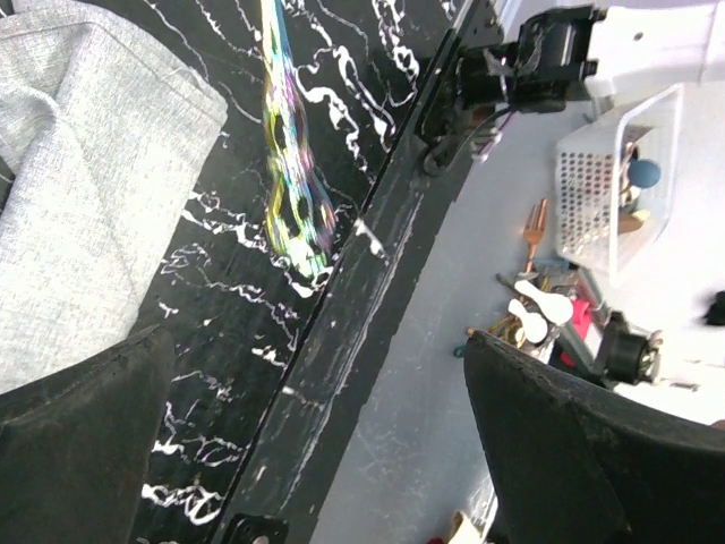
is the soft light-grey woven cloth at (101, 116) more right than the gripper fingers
Nope.
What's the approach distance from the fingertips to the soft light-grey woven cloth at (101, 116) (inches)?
6.4 inches.
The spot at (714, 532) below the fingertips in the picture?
Yep.
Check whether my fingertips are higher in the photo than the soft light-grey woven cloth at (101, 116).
Nope.
